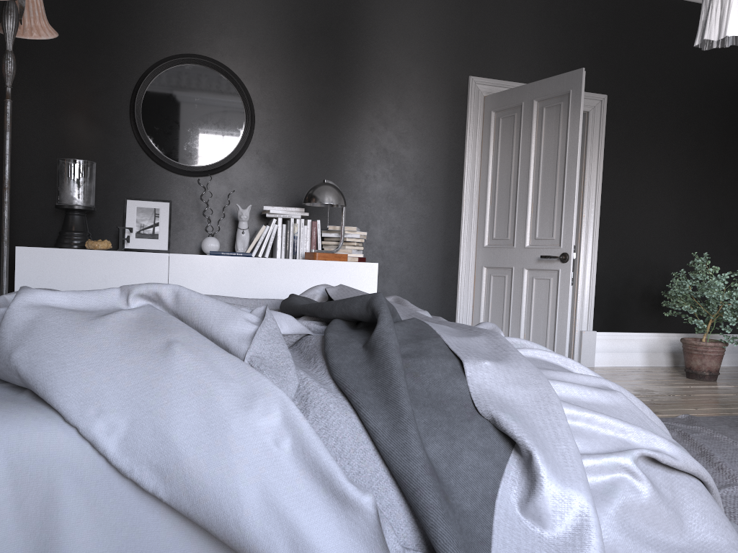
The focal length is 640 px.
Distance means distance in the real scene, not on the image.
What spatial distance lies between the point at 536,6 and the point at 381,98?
1695mm

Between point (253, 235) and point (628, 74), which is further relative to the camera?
point (628, 74)

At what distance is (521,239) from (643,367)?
2.04m

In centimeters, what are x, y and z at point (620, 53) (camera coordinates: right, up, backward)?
(234, 219, -594)

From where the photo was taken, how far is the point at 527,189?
510cm

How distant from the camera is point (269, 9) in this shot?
5021 mm

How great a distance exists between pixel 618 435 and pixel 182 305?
108 centimetres

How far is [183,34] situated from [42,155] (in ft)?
4.50

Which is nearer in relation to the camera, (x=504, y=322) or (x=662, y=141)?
(x=504, y=322)

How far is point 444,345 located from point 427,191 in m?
4.02

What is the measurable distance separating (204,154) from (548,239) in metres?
2.74

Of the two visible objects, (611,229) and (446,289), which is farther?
(611,229)

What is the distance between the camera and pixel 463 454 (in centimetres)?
130

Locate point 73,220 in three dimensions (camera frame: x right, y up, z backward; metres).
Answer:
(-2.08, 0.48, -4.48)

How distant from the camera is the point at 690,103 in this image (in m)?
6.18

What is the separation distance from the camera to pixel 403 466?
1230 mm

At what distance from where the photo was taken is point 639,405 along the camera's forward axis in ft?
5.60

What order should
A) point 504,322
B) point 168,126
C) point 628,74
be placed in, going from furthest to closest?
point 628,74 → point 504,322 → point 168,126

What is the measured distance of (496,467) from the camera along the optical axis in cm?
131

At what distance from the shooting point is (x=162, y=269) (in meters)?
4.28

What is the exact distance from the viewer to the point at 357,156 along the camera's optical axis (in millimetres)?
5288

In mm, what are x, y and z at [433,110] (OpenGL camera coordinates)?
(550, 1526, -5452)

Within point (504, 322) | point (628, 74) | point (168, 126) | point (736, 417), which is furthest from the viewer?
point (628, 74)
